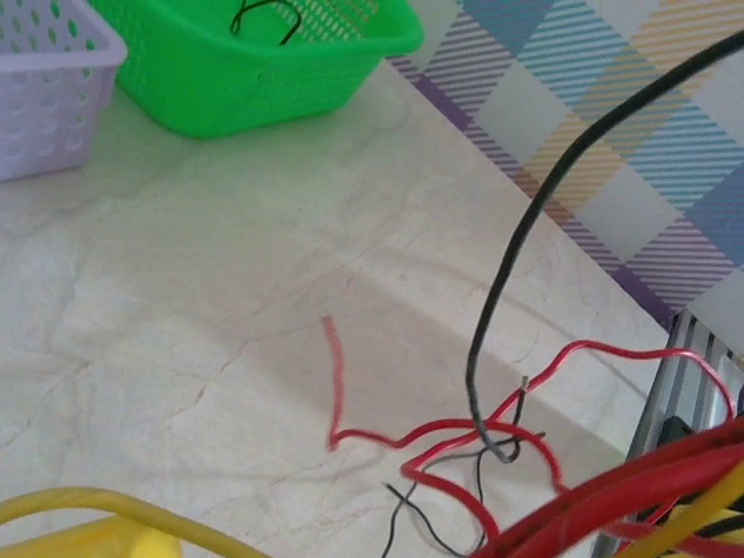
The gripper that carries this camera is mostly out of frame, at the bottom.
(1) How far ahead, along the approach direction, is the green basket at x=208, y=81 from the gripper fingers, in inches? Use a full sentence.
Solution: The forward offset of the green basket at x=208, y=81 from the gripper's fingertips along the gripper's axis is 11.3 inches.
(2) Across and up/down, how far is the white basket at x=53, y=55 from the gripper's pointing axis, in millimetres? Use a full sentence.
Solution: The in-plane displacement from the gripper axis to the white basket at x=53, y=55 amounts to 166 millimetres left and 79 millimetres up.
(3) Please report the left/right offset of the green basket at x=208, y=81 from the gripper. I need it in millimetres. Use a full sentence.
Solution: To line the gripper up with the green basket at x=208, y=81, it needs to move 124 millimetres left.
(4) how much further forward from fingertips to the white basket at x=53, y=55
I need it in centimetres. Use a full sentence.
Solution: Projected onto the approach axis, the distance from the fingertips to the white basket at x=53, y=55 comes to 20.7 centimetres.
